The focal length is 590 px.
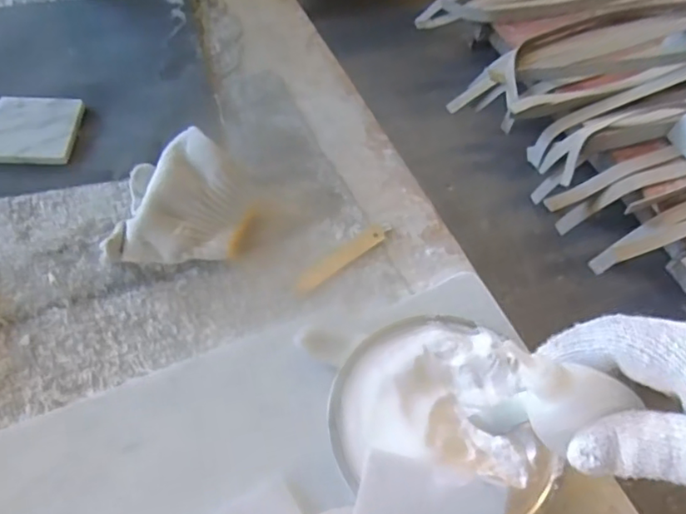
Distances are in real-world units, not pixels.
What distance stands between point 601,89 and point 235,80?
1.244 meters

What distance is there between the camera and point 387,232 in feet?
1.718

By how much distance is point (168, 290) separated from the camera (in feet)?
1.565

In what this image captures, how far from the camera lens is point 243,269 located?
1.603 ft

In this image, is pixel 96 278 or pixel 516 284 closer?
pixel 96 278

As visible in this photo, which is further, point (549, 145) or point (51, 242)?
point (549, 145)

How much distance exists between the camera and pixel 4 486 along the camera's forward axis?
380 mm

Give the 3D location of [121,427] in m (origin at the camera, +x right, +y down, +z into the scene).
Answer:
(-0.152, 0.117, 0.407)

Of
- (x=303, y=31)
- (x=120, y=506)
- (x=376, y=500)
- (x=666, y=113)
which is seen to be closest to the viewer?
(x=376, y=500)

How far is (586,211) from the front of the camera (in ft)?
4.992

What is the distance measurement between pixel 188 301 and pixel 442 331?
0.201 metres

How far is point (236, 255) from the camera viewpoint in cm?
49.1

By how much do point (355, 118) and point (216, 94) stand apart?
0.465 feet

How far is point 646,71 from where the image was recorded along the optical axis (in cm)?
158.7

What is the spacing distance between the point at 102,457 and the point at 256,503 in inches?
4.26

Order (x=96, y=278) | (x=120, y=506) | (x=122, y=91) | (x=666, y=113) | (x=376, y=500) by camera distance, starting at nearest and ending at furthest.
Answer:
(x=376, y=500) → (x=120, y=506) → (x=96, y=278) → (x=122, y=91) → (x=666, y=113)

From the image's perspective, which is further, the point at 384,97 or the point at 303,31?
the point at 384,97

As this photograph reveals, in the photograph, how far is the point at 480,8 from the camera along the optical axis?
168.9 centimetres

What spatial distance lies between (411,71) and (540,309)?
2.666 ft

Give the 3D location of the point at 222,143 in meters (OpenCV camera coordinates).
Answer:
(-0.113, -0.106, 0.556)

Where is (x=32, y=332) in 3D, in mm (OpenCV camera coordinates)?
(-235, 57, 449)

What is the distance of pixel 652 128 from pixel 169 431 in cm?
149.9

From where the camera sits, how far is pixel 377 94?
6.048 ft
